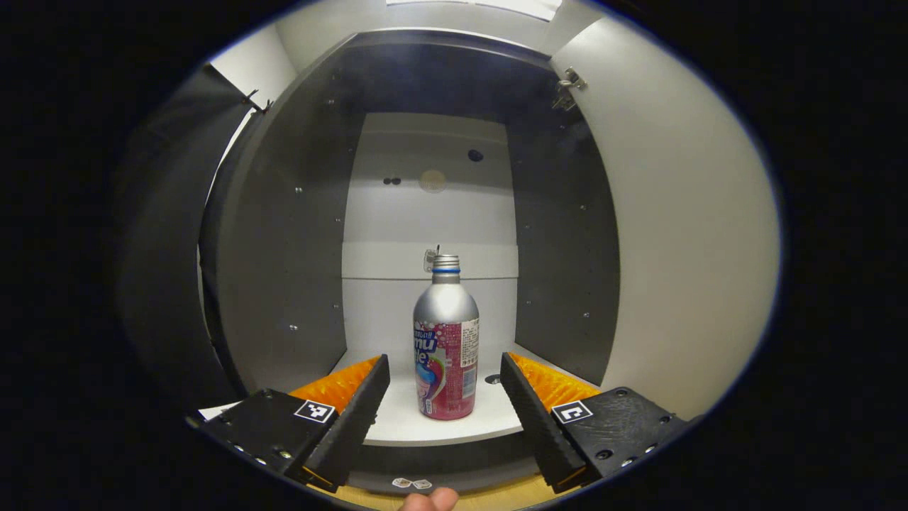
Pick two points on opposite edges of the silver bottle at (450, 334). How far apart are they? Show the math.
Physical span: about 5.9 cm
Edges: (413, 334), (479, 334)
Apparent span = 479 - 413 = 66 px
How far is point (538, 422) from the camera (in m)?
0.07
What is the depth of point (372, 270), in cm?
38.1
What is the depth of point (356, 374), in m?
0.11
